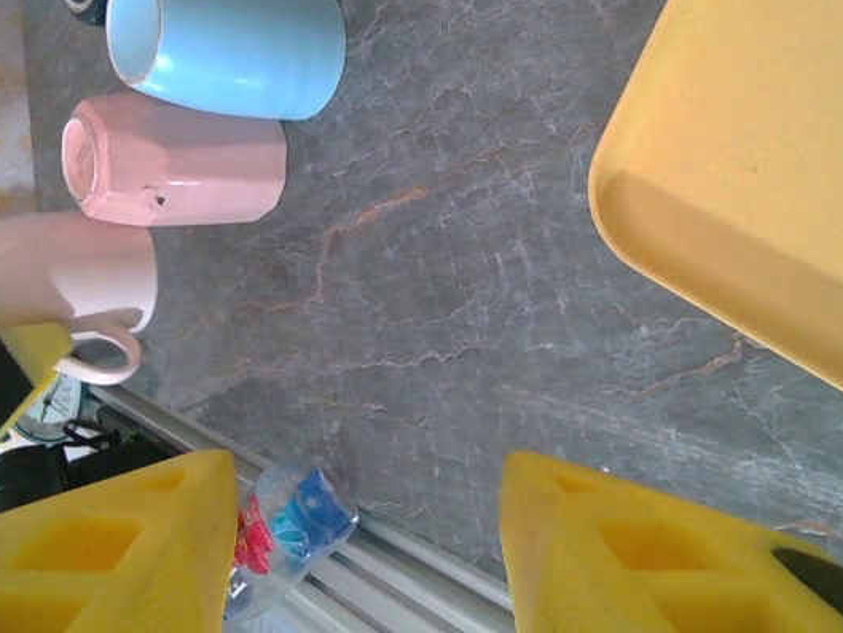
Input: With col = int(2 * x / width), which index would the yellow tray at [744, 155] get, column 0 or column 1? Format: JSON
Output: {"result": "column 1"}
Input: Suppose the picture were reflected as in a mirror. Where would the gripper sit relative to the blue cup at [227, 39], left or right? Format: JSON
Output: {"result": "left"}
